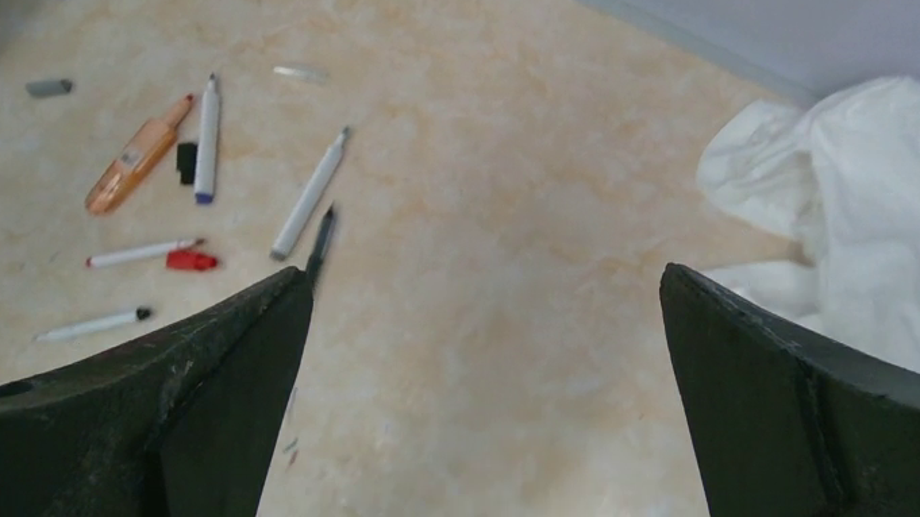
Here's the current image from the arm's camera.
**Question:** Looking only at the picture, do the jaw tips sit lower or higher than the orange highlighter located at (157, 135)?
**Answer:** lower

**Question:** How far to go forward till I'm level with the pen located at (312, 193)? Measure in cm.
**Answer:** ~19.9 cm

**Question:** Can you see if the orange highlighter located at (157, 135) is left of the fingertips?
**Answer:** yes

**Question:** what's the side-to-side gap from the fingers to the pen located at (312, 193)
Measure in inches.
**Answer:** 5.3 in left

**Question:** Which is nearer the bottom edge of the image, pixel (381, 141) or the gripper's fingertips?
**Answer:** the gripper's fingertips

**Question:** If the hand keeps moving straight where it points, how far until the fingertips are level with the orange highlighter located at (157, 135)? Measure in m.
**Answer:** ~0.250 m

